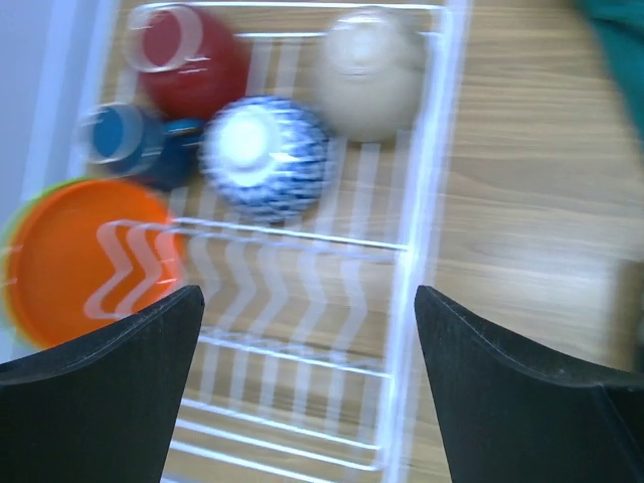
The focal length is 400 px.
To centre the teal cloth seen at (616, 19) by trimming the frame, which side should I trim, right or left?
left
If the image were rotated a full 360 degrees, which side would the teal cloth seen at (616, 19) be on, right or left?
right
